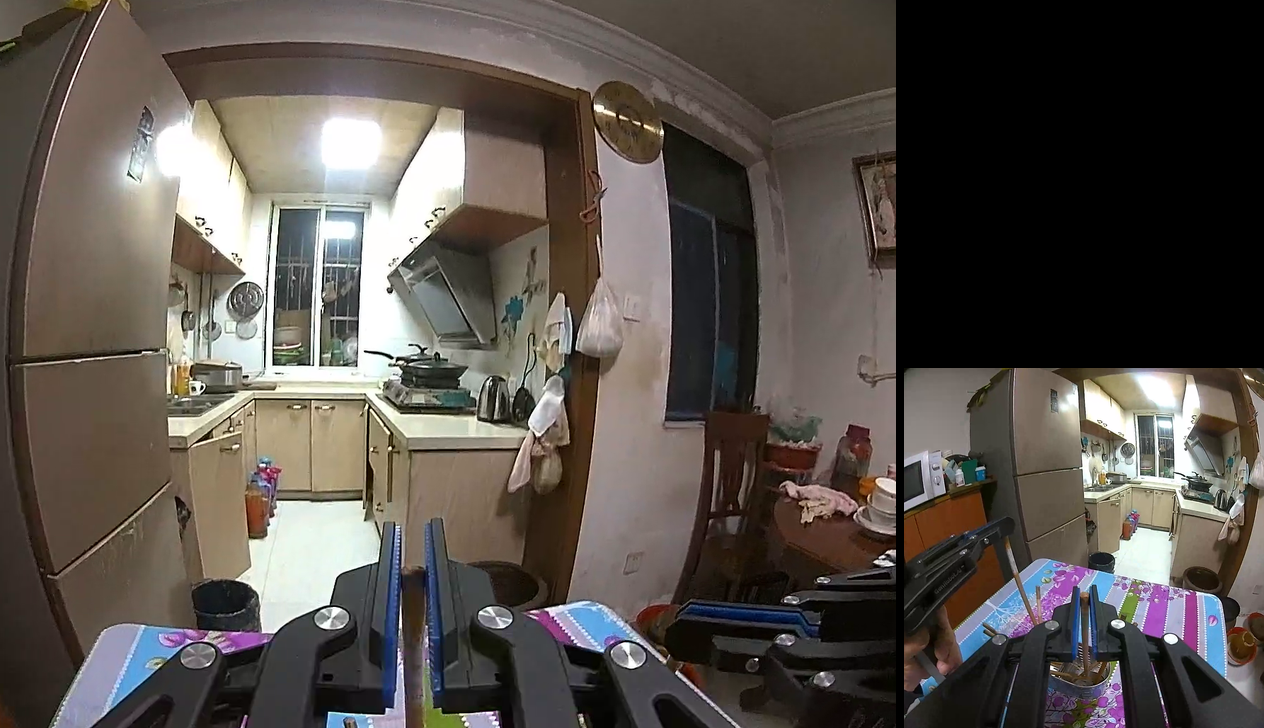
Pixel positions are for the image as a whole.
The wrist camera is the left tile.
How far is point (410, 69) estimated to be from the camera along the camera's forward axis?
48.24 inches

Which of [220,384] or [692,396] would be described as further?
[220,384]

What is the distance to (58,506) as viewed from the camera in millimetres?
461

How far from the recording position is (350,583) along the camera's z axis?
89 mm

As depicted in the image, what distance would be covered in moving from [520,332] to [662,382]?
695 millimetres

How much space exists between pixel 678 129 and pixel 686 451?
1.48m

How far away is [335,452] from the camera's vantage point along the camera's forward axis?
288.3cm

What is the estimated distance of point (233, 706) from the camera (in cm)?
5.3

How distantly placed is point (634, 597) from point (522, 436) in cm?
88.8

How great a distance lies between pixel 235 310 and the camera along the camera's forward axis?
3028 mm

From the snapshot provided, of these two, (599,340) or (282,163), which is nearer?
(599,340)

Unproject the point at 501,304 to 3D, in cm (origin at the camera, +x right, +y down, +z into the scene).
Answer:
(27.4, -30.3, 218.1)

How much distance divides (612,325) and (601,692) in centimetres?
141.3

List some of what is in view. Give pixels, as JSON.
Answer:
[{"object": "brown wooden chopstick", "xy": [413, 679]}]

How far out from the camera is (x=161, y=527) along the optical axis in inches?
33.39

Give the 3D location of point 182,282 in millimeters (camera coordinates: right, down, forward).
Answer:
(-1752, -606, 2503)

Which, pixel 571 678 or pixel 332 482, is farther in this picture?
pixel 332 482

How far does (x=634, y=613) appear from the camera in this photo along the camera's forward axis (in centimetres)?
157.8
